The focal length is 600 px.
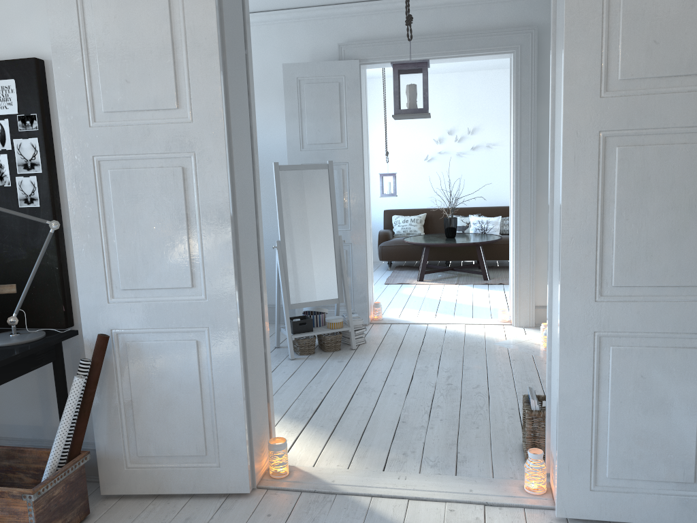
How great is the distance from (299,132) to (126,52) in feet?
9.85

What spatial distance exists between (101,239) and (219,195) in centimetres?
53

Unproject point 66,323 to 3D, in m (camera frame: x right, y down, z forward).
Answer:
(-1.26, 0.23, 2.70)

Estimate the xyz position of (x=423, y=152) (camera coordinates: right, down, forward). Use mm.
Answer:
(1142, -1817, 9166)

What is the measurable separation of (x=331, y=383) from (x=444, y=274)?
4431 millimetres

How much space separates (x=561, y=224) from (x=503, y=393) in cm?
183

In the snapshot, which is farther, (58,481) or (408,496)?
(408,496)

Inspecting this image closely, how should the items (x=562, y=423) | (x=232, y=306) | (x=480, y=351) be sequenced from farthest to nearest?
1. (x=480, y=351)
2. (x=232, y=306)
3. (x=562, y=423)

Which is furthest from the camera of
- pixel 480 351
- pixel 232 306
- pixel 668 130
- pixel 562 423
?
pixel 480 351

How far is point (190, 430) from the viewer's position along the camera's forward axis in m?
2.59

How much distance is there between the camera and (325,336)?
5000mm

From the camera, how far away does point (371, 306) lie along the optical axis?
18.8 ft

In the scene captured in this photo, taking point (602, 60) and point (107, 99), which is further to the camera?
point (107, 99)

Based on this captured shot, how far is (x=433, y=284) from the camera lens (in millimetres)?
7460

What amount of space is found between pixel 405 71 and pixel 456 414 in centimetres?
203

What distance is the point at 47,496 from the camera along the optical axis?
2289mm

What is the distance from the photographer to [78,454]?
2.48 m

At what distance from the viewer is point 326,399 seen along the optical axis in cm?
377

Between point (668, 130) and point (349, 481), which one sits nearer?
point (668, 130)

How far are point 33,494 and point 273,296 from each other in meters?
3.66

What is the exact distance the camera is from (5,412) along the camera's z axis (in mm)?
2914

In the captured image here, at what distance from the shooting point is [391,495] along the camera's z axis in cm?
259

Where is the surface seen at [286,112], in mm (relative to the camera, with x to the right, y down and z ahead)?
(-538, -1396, 5272)
